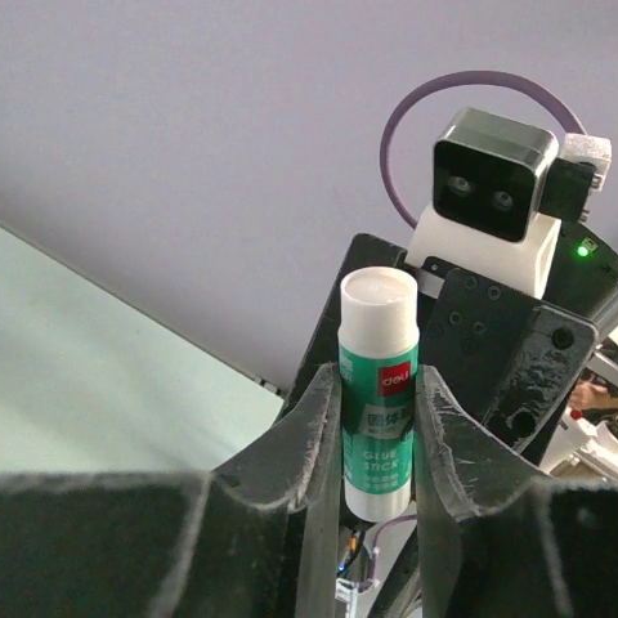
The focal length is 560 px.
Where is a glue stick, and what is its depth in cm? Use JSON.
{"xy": [376, 335], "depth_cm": 11.8}
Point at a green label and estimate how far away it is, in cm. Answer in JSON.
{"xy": [380, 379], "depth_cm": 12.2}
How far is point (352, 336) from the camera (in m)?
0.121
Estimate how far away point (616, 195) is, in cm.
79.9
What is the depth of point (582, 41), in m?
0.719
